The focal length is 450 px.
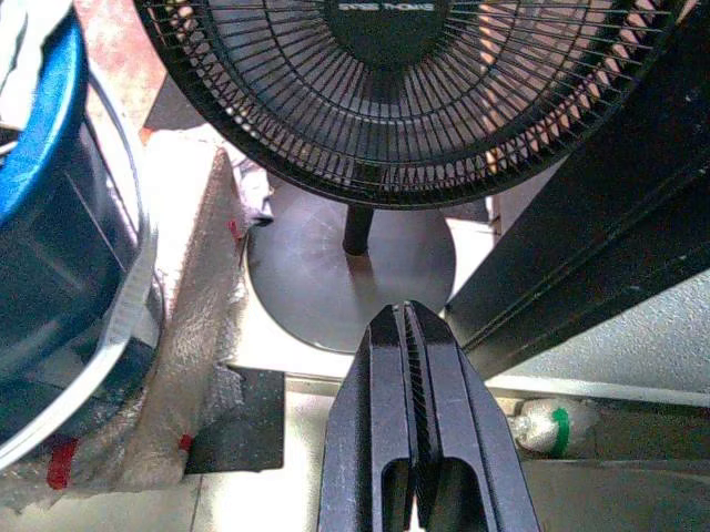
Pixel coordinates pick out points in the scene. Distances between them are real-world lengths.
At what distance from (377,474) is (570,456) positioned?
0.693m

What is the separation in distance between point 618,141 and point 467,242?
18.30 inches

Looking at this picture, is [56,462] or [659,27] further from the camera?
[56,462]

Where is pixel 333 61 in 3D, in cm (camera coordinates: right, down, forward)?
(-1.7, -14.4, 32.6)

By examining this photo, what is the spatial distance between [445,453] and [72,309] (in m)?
0.244

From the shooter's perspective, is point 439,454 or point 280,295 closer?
point 439,454

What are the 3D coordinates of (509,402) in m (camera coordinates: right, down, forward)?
(0.240, 0.225, 0.704)

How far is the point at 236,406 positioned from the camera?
2.104ft

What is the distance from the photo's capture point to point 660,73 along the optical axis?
0.277m

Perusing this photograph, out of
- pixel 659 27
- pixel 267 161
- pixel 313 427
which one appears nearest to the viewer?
pixel 659 27

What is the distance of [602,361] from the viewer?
0.533 meters

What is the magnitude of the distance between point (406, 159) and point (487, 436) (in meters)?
0.334

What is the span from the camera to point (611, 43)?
0.943ft

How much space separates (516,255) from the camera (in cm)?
47.6

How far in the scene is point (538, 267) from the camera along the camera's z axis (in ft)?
1.413

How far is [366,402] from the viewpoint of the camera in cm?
7.8

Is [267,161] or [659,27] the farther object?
[267,161]

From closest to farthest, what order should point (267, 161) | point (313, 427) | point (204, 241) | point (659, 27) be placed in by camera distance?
point (659, 27) < point (267, 161) < point (204, 241) < point (313, 427)

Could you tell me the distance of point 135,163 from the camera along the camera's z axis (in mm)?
283

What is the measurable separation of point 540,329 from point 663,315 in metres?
0.103

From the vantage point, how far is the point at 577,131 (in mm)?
337

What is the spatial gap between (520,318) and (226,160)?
1.292 ft

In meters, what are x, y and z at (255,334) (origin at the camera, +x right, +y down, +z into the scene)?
(-0.153, 0.114, 0.685)
